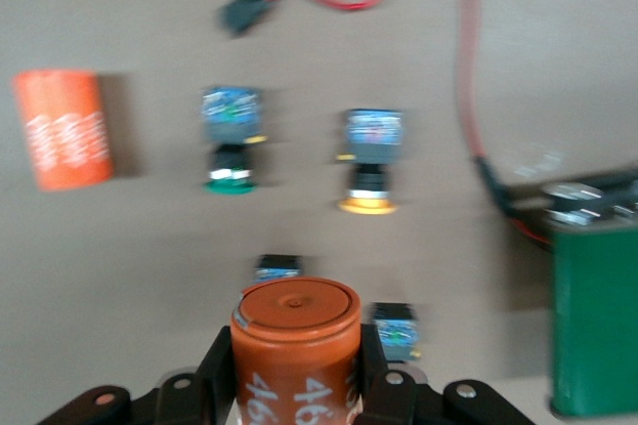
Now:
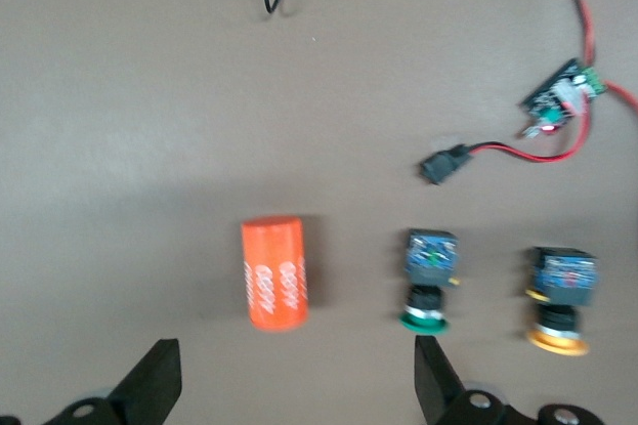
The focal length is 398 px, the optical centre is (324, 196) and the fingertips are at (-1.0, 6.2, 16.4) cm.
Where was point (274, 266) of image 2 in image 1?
[52, 118]
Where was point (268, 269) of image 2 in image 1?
[46, 122]
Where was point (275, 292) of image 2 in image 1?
[55, 146]
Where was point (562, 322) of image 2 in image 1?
[372, 181]
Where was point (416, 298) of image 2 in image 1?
[219, 160]
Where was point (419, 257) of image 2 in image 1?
[216, 110]
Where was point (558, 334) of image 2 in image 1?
[366, 194]
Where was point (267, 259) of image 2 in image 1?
[45, 111]
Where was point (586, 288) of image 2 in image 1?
[391, 144]
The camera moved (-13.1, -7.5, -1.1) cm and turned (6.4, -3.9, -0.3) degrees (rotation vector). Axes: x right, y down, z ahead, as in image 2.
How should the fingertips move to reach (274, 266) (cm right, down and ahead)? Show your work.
Match in image 1: (52, 118)
Lens distortion: small
With the camera's turn undone = (52, 118) rotated by (-6.4, 3.9, 0.3) degrees = (94, 164)
Shift in x = 94 - 274 = -180 px
Pixels from centre = 94 - 324 = -230 px
Depth = (focal length * move right - pixels from centre * move ahead) / shift = (398 * (-13.1) - (-230) * (-1.1)) / (-180) = (-5213.8 - 253) / (-180) = -5466.8 / (-180) = 30.4 cm
Right of the camera = (x - centre x) * depth / focal length = (274 - 324) * 30.4 / 398 = -3.8 cm
Down from the camera = (y - centre y) * depth / focal length = (266 - 196) * 30.4 / 398 = 5.3 cm
Offset = (right, down, depth) - fingertips = (-3.8, 5.3, 30.4) - (-1.0, 6.2, 16.4) = (-2.8, -0.9, 14.0) cm
If I closed now, would that point be between the fingertips? no
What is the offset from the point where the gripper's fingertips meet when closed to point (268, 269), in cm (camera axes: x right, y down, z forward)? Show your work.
Match in image 1: (46, 122)
Lens distortion: small
With the camera's turn undone = (46, 122) rotated by (-6.4, 3.9, 0.3) degrees = (88, 168)
Shift in x = 88 - 268 = -180 px
Pixels from centre = 88 - 324 = -236 px
Depth = (focal length * move right - pixels from centre * move ahead) / shift = (398 * (-13.1) - (-236) * (-1.1)) / (-180) = (-5213.8 - 259.6) / (-180) = -5473.4 / (-180) = 30.4 cm
Right of the camera = (x - centre x) * depth / focal length = (268 - 324) * 30.4 / 398 = -4.3 cm
Down from the camera = (y - centre y) * depth / focal length = (269 - 196) * 30.4 / 398 = 5.6 cm
Offset = (right, down, depth) - fingertips = (-4.3, 5.6, 30.4) - (-1.0, 6.2, 16.4) = (-3.3, -0.6, 14.0) cm
If I closed now, would that point be between the fingertips? no
